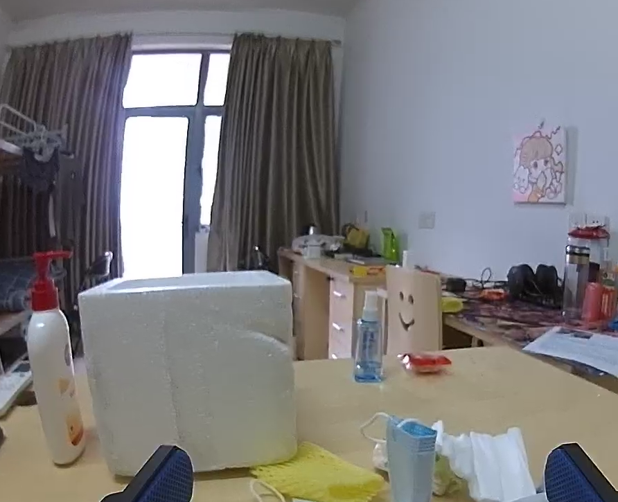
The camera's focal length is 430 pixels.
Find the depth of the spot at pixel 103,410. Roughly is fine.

30 centimeters

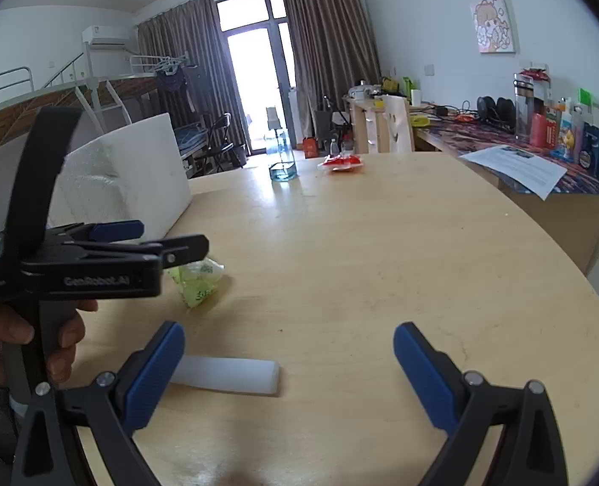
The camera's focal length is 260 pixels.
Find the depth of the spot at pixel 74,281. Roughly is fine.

9 centimeters

